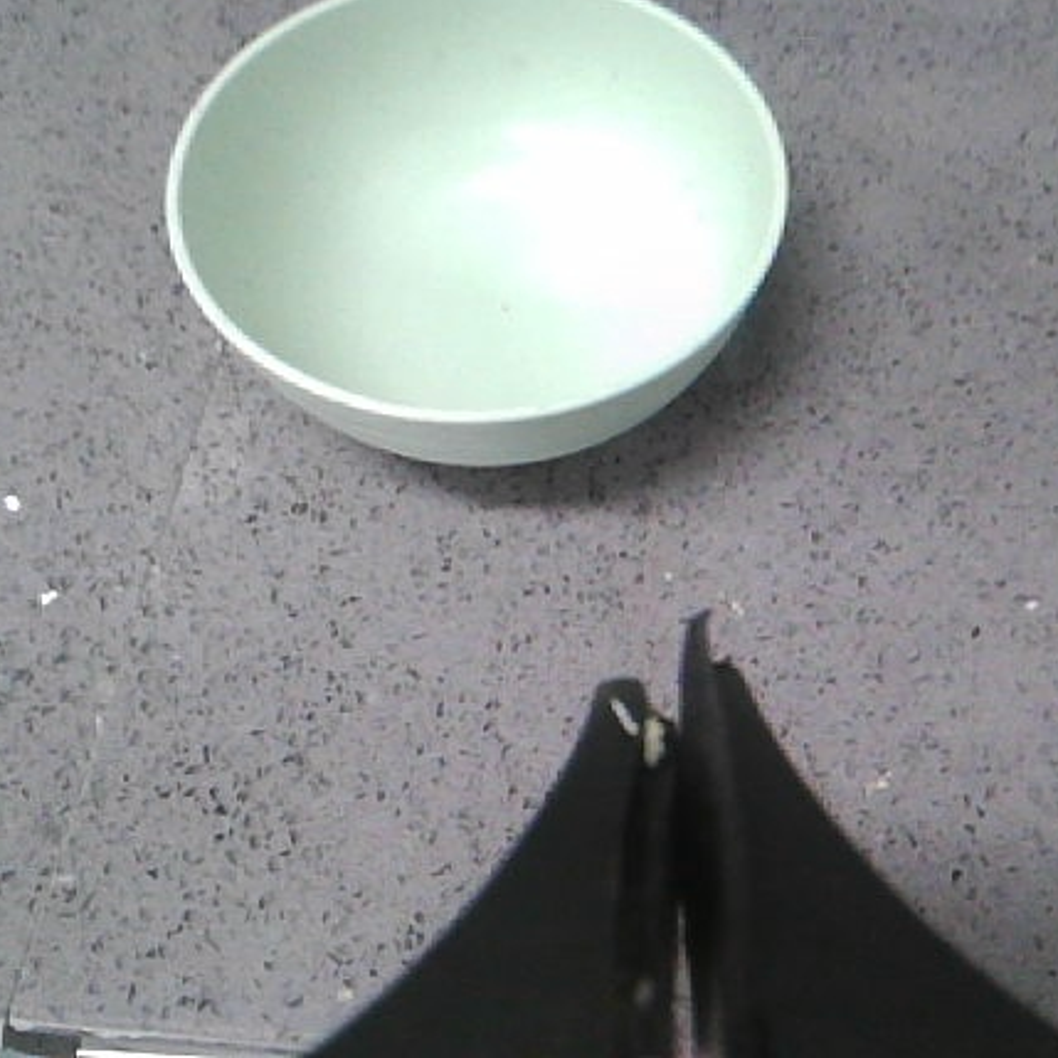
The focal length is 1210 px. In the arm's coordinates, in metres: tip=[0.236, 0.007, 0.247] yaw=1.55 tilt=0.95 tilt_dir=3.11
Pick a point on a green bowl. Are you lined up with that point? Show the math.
Green bowl: pixel (474, 200)
Where the gripper would land if lowered straight down: (676, 1009)
Error right in the picture: about -0.050 m
Error up in the picture: about 0.198 m
Picture right, in the arm's axes = (cos(yaw), sin(yaw)) = (cos(1.55), sin(1.55)) = (0.021, 1.000)
Picture up, in the arm's axes = (-sin(yaw), cos(yaw)) = (-1.000, 0.021)
Move = error right * picture right + error up * picture up = -0.050 * (0.021, 1.000) + 0.198 * (-1.000, 0.021) = (-0.199, -0.046) m
Target = tip + move = (0.236, 0.007) + (-0.199, -0.046) = (0.037, -0.039) m
Length of the move = sqrt((-0.199)^2 + (-0.046)^2) = 0.204 m
Lined up (within 0.02 m)? 0.204 >= 0.02, so no
